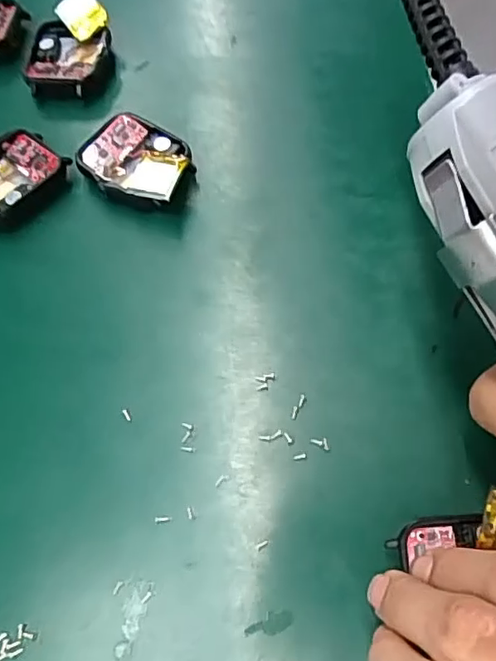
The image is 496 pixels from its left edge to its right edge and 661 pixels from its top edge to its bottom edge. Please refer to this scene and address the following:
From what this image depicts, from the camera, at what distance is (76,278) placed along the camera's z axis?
24.2 cm

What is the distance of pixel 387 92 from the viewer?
268 millimetres

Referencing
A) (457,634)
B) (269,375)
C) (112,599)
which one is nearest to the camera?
(457,634)

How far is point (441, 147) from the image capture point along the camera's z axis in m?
0.15

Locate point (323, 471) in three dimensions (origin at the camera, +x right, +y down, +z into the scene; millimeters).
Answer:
(26, 49, 190)

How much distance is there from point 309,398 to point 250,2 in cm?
22.8

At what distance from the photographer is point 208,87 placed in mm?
285

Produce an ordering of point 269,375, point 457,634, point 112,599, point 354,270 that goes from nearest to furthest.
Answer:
1. point 457,634
2. point 112,599
3. point 269,375
4. point 354,270

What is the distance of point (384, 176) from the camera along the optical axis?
0.25 m

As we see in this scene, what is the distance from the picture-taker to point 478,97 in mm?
146

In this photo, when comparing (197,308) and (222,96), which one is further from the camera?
(222,96)

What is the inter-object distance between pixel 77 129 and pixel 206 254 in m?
0.10

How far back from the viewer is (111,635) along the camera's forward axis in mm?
170

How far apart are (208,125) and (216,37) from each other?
57mm

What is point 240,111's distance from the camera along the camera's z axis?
276mm

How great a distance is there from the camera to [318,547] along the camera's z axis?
0.585 feet

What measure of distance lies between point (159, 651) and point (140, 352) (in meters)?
0.11

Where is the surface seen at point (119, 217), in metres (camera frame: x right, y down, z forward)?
(-0.055, -0.048, 0.250)

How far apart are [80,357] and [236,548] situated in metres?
0.10

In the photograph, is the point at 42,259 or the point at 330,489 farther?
the point at 42,259

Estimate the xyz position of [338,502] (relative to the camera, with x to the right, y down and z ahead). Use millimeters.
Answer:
(31, 58, 185)

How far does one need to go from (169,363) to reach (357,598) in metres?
0.11

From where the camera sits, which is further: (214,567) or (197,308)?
(197,308)
